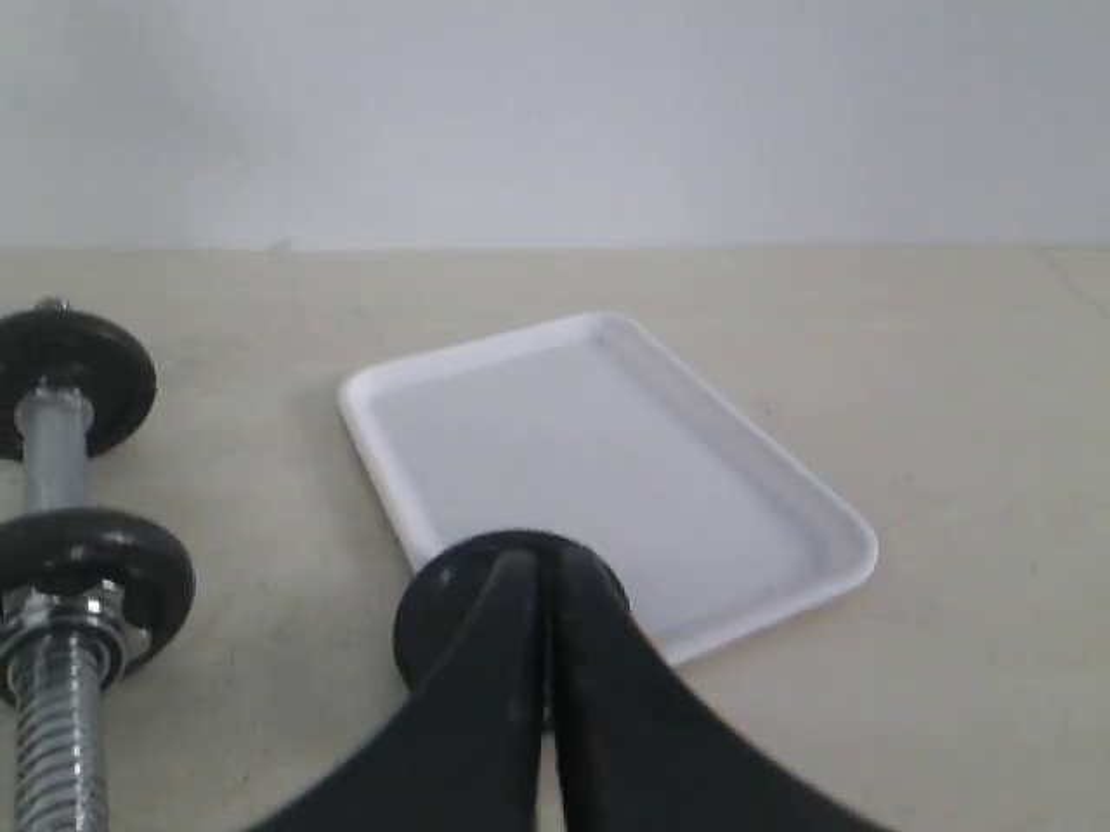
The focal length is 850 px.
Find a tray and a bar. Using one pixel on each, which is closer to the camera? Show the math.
Tray: pixel (696, 451), depth ≈ 46.9 cm
Bar: pixel (56, 442), depth ≈ 39.3 cm
Depths: 39.3 < 46.9
Closer to the camera: bar
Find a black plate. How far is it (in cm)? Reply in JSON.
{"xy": [432, 614], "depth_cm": 33.9}
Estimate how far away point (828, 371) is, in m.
0.541
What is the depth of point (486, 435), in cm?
48.0
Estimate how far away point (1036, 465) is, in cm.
46.1
